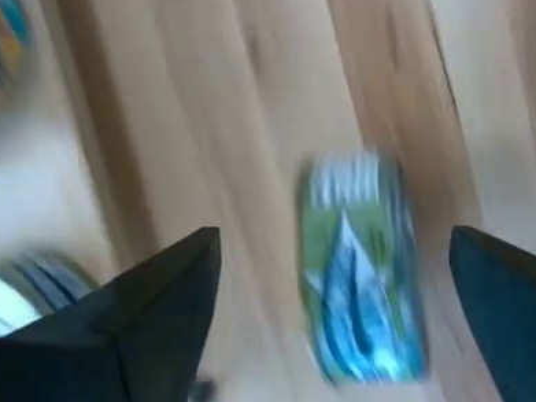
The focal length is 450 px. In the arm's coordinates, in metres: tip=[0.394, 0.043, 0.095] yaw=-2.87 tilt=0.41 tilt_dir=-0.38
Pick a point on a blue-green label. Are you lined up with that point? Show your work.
Blue-green label: pixel (359, 290)
Spot straight below the gripper: (395, 191)
Offset right in the picture ~ -0.004 m
Offset up in the picture ~ -0.027 m
Picture right, in the arm's axes = (cos(yaw), sin(yaw)) = (cos(-2.87), sin(-2.87)) = (-0.963, -0.268)
Picture up, in the arm's axes = (-sin(yaw), cos(yaw)) = (0.268, -0.963)
Move = offset right * picture right + offset up * picture up = -0.004 * (-0.963, -0.268) + (-0.027) * (0.268, -0.963) = (-0.003, 0.027) m
New position = tip + move = (0.394, 0.043) + (-0.003, 0.027) = (0.391, 0.070) m
Length of the move = sqrt((-0.003)**2 + 0.027**2) = 0.027 m
Lined up (within 0.02 m)? 0.027 >= 0.02, so no
